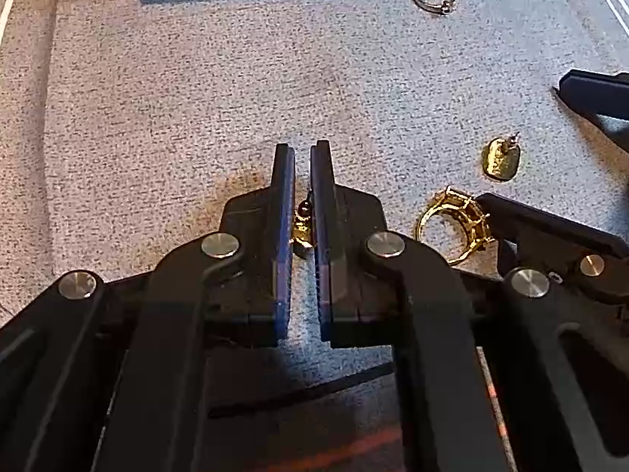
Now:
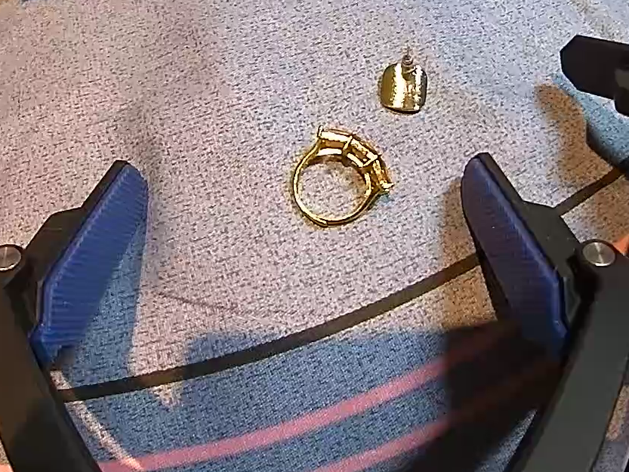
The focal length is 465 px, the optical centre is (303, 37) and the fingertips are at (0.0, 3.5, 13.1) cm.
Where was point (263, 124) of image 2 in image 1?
[399, 176]
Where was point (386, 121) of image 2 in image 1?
[484, 186]
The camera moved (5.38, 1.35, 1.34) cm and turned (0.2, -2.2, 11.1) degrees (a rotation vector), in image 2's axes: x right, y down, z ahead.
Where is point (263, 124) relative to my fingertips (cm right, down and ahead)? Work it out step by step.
Same point in image 1: (399, 176)
Lens distortion: small
Without the rotation = (399, 176) rotated by (-0.2, 2.2, -11.1) degrees = (443, 156)
Shift in x = 443 - 263 = 180 px
Pixels from centre = 443 - 303 = 140 px
Depth = (focal length × move right - pixels from centre × move ahead) / shift = (465 × 5.38 - 140 × 1.34) / 180 = (2501.7 - 187.6) / 180 = 2314.1 / 180 = 12.9 cm
Right of the camera = (x - centre x) × depth / focal length = (263 - 303) × 12.9 / 465 = -1.1 cm
Down from the camera = (y - centre y) × depth / focal length = (124 - 37) × 12.9 / 465 = 2.4 cm
Offset = (right, down, depth) - fingertips = (-1.1, 2.4, 12.9) - (0.0, 3.5, 13.1) = (-1.1, -1.1, -0.2) cm
Would closing now pinch that exact spot? maybe
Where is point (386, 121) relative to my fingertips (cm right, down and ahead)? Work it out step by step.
Same point in image 1: (484, 186)
Lens distortion: too large to triangulate
Depth ≈ 12.8 cm
Right of the camera = (x - centre x) × depth / focal length = (386 - 303) × 12.8 / 465 = 2.3 cm
Down from the camera = (y - centre y) × depth / focal length = (121 - 37) × 12.8 / 465 = 2.3 cm
Offset = (right, down, depth) - fingertips = (2.3, 2.3, 12.8) - (0.0, 3.5, 13.1) = (2.3, -1.2, -0.3) cm
Would closing now pinch that exact spot? maybe
